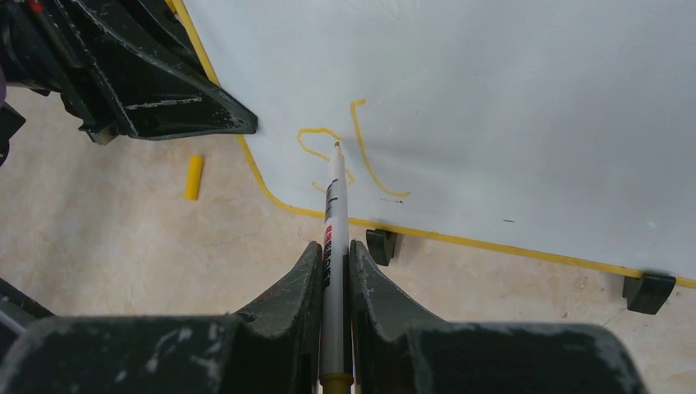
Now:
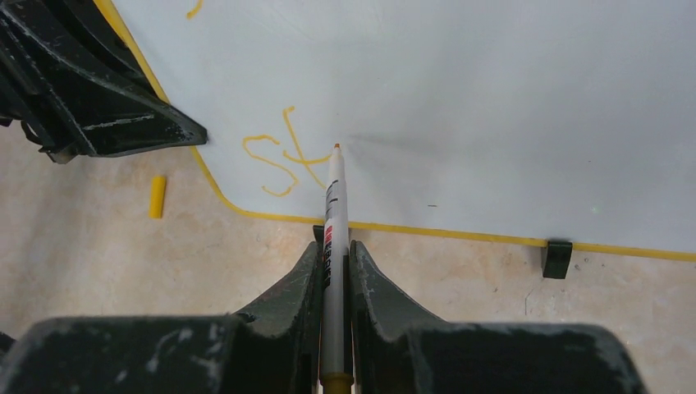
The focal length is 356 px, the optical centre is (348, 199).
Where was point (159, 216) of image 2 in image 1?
[195, 197]
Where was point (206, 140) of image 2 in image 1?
[256, 129]
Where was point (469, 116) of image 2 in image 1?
[582, 128]
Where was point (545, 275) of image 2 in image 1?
[631, 307]
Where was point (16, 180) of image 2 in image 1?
[50, 147]
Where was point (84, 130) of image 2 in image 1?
[126, 109]
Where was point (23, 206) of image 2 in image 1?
[56, 174]
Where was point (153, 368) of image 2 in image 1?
on the gripper
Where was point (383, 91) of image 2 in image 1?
[479, 91]
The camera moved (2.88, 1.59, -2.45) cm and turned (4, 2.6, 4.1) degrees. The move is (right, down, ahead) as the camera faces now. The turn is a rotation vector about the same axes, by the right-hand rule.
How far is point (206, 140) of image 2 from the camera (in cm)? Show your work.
Same point in image 1: (256, 129)
Lens distortion: small
With the camera's turn undone = (256, 129) rotated by (-4, -2.6, -4.1) degrees = (236, 161)
Disparity in x = 236 - 206 = 30 px
Pixels from centre = 236 - 348 = -112 px
Depth = (focal length · move right - pixels from centre · move ahead) / disparity = (356 · 2.88 - (-112) · (-2.45)) / 30 = (1025.28 - 274.4) / 30 = 750.88 / 30 = 25.0 cm
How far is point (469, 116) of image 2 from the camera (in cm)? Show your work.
Same point in image 1: (582, 128)
Lens distortion: small
With the camera's turn undone = (582, 128) rotated by (-4, -2.6, -4.1) degrees = (552, 140)
Disparity in x = 552 - 469 = 83 px
Pixels from centre = 552 - 348 = 204 px
Depth = (focal length · move right - pixels from centre · move ahead) / disparity = (356 · 2.88 - 204 · (-2.45)) / 83 = (1025.28 - (-499.8)) / 83 = 1525.08 / 83 = 18.4 cm
